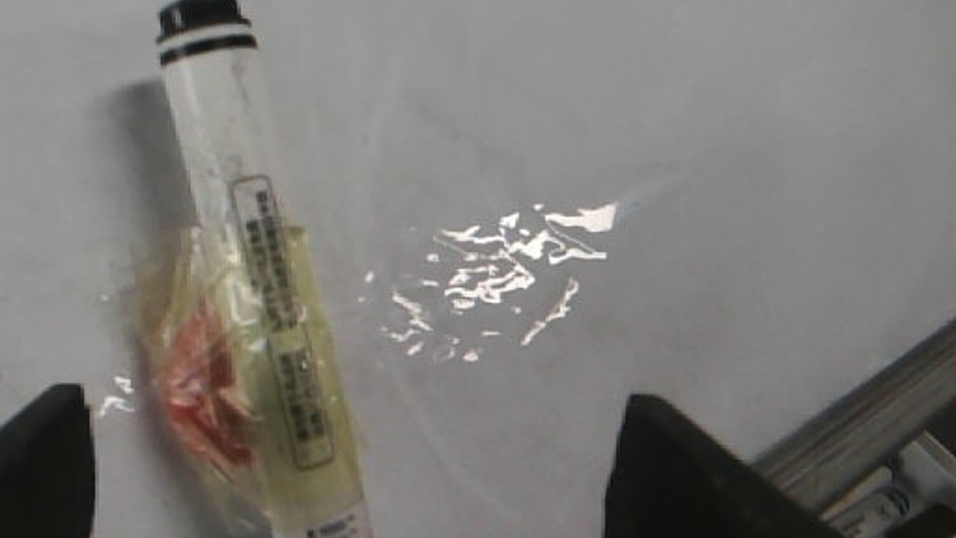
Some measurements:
Operator check: the marker at (262,344) left or right of TCP?
1) left
2) right
Answer: 1
What depth does the camera see the marker at (262,344) at?
1) 5in
2) 7in
Answer: 1
